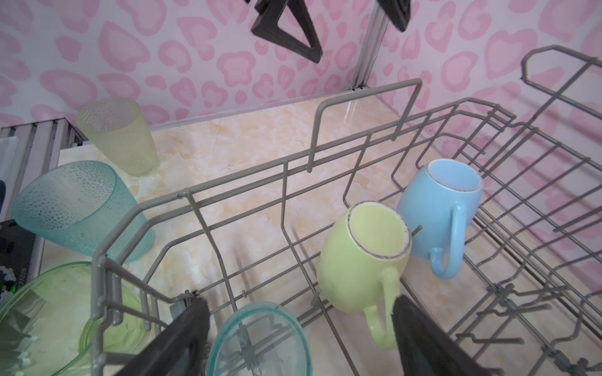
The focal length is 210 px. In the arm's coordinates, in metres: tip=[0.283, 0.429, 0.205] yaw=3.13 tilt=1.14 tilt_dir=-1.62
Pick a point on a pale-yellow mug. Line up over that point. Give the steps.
Pale-yellow mug: at (358, 263)
Spot straight below the gripper: (290, 325)
Offset right in the image ≈ 0.058 m
Offset up in the image ≈ 0.046 m
Image right, in the arm's axes = (cos(yaw), sin(yaw)) = (cos(3.13), sin(3.13)) = (-1.000, 0.012)
Image up, in the arm's axes = (-sin(yaw), cos(yaw)) = (-0.012, -1.000)
Move = offset right * image right + offset up * image up = 0.058 * (-1.000, 0.012) + 0.046 * (-0.012, -1.000) = (-0.059, -0.045) m
New position = tip + move = (0.283, 0.429) + (-0.059, -0.045) = (0.224, 0.384) m
Length of the move = sqrt((-0.059)^2 + (-0.045)^2) = 0.074 m
Lined up before the move (within 0.02 m)? 0.074 >= 0.02, so no
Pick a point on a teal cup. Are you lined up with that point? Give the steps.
Teal cup: at (260, 342)
Spot straight below the gripper: (290, 325)
Offset right in the image ≈ -0.017 m
Offset up in the image ≈ -0.008 m
Image right, in the arm's axes = (cos(yaw), sin(yaw)) = (cos(3.13), sin(3.13)) = (-1.000, 0.012)
Image up, in the arm's axes = (-sin(yaw), cos(yaw)) = (-0.012, -1.000)
Move = offset right * image right + offset up * image up = -0.017 * (-1.000, 0.012) + (-0.008) * (-0.012, -1.000) = (0.017, 0.008) m
New position = tip + move = (0.283, 0.429) + (0.017, 0.008) = (0.300, 0.437) m
Length of the move = sqrt(0.017^2 + 0.008^2) = 0.019 m
Lined up (within 0.02 m)? 0.019 < 0.02, so yes
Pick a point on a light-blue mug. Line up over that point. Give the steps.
Light-blue mug: at (436, 201)
Spot straight below the gripper: (290, 325)
Offset right in the image ≈ 0.162 m
Offset up in the image ≈ 0.114 m
Image right, in the arm's axes = (cos(yaw), sin(yaw)) = (cos(3.13), sin(3.13)) = (-1.000, 0.012)
Image up, in the arm's axes = (-sin(yaw), cos(yaw)) = (-0.012, -1.000)
Move = offset right * image right + offset up * image up = 0.162 * (-1.000, 0.012) + 0.114 * (-0.012, -1.000) = (-0.163, -0.112) m
New position = tip + move = (0.283, 0.429) + (-0.163, -0.112) = (0.120, 0.317) m
Length of the move = sqrt((-0.163)^2 + (-0.112)^2) = 0.198 m
Lined up before the move (within 0.02 m)? 0.198 >= 0.02, so no
